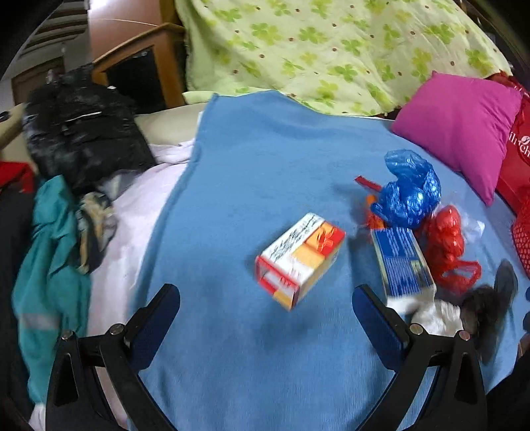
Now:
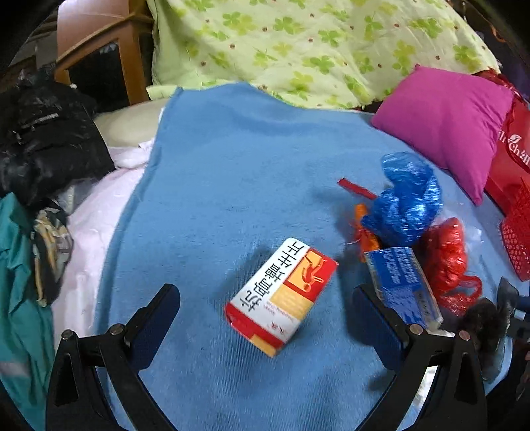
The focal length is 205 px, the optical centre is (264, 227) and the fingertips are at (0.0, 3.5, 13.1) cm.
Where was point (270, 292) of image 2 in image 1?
[292, 248]
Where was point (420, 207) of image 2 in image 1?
[418, 195]
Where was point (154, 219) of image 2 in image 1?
[196, 204]
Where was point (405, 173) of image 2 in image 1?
[406, 167]
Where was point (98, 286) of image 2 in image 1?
[143, 256]
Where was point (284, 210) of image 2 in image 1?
[307, 199]
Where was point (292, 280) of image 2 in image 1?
[309, 241]
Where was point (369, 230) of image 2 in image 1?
[377, 215]
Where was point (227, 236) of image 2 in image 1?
[259, 216]
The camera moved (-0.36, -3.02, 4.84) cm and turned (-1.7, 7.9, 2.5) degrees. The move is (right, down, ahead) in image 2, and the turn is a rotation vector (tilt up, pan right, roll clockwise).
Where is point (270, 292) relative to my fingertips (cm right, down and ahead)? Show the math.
Match in image 1: (292, 248)
Lens distortion: small
With the camera's turn undone = (292, 248) rotated by (1.7, -7.9, -2.5) degrees = (264, 241)
Shift in y = 241 - 292 = -51 px
Pixels from centre = 241 - 227 = 14 px
Depth = (focal length * move down - pixels from centre * move ahead) / shift = (205 * (-3.02) - 14 * 4.84) / (-51) = (-619.1 - 67.76) / (-51) = -686.86 / (-51) = 13.5 cm
Right of the camera = (x - centre x) * depth / focal length = (270 - 264) * 13.5 / 205 = 0.4 cm
Down from the camera = (y - centre y) * depth / focal length = (292 - 227) * 13.5 / 205 = 4.3 cm
Offset = (right, down, depth) - fingertips = (0.4, 4.3, 13.5) - (0.0, 3.5, 13.1) = (0.4, 0.8, 0.4) cm
Between the fingers? maybe
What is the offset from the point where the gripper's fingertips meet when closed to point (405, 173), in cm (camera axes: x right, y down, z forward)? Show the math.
Match in image 1: (406, 167)
Lens distortion: too large to triangulate
Depth ~ 16.3 cm
Right of the camera ~ 14.1 cm
Down from the camera ~ -5.3 cm
Offset = (right, down, depth) - fingertips = (14.1, -5.3, 16.3) - (0.0, 3.5, 13.1) = (14.1, -8.8, 3.2) cm
Between the fingers? no
